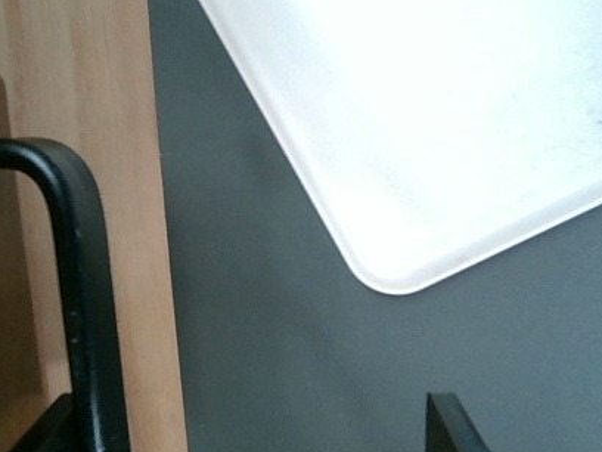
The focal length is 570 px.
Along the viewing direction, how far away is the surface at (111,418)? No need to be exact.
=> 13 centimeters.
How much distance separates the camera from the surface at (174,123)? No need to be exact.
=> 41 centimeters.
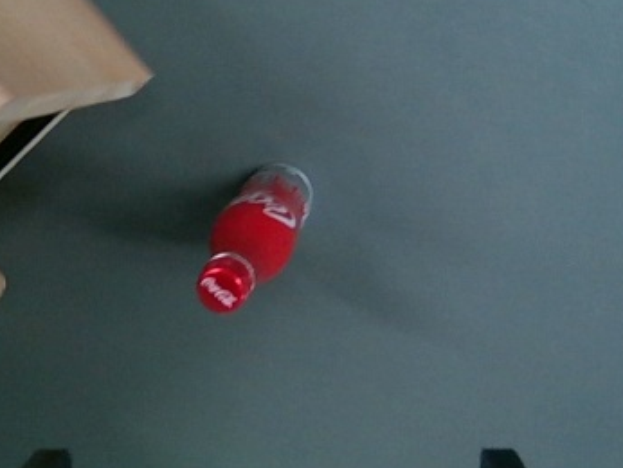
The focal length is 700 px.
Along the viewing direction, how far away is the surface at (503,353)? No need to be exact.
=> 57 centimeters.
How much distance separates the camera from the surface at (134,231)? No need to be exact.
=> 57 centimeters.
